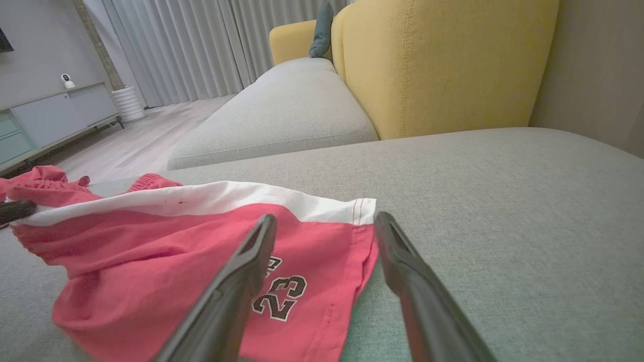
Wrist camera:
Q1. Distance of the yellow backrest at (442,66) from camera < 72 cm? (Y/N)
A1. Y

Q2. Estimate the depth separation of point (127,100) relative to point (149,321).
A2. 268.0 cm

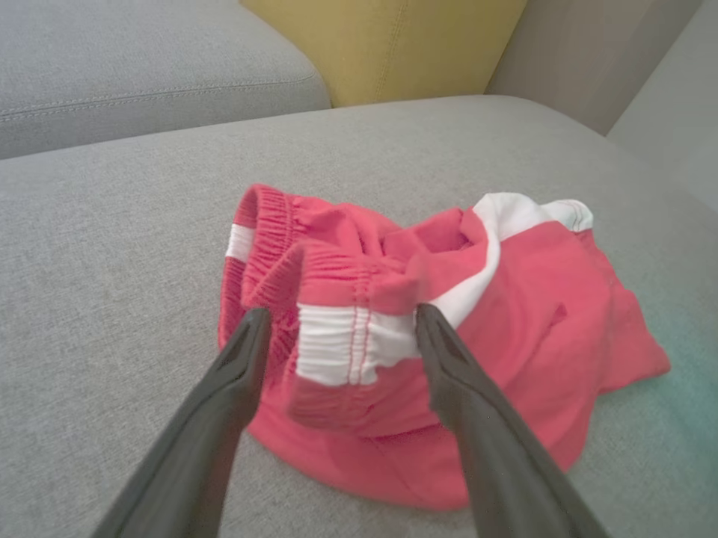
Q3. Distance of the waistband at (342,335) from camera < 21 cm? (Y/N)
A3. Y

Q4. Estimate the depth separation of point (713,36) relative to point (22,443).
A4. 54.7 cm

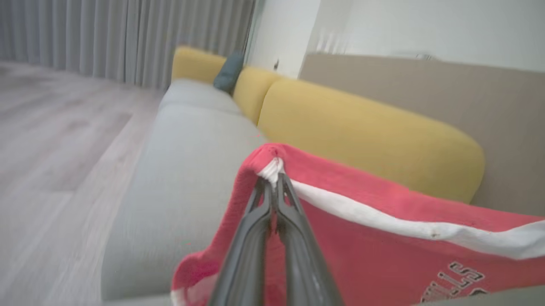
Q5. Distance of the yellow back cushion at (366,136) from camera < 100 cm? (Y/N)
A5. Y

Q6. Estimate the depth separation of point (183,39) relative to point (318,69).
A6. 150.4 cm

